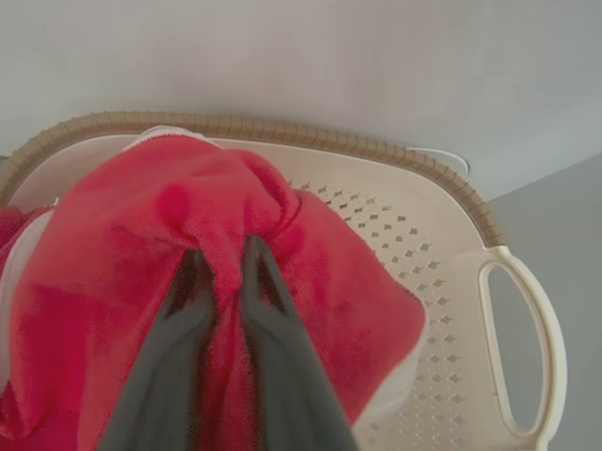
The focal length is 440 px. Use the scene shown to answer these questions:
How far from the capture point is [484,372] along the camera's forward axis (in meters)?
0.252

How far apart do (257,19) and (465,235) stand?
0.559 ft

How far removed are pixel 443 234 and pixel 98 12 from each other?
0.230 meters

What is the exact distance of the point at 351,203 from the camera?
31.6 cm

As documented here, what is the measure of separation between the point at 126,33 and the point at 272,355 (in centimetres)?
20.0

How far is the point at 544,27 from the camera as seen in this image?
0.779ft

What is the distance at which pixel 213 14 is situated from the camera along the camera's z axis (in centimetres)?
20.5

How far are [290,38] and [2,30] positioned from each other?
0.487 ft

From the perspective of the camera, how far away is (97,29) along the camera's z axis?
0.667ft

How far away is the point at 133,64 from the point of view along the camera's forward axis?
23.2cm

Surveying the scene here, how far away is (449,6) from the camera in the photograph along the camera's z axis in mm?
217

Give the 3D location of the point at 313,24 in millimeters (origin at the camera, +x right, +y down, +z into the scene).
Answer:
(7, -101, 219)

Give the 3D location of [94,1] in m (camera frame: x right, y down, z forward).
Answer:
(-0.095, -0.105, 0.187)

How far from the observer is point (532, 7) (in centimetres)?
22.3

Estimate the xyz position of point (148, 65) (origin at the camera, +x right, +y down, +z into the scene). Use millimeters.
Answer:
(-86, -91, 235)

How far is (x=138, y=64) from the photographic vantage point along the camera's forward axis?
23.3 cm
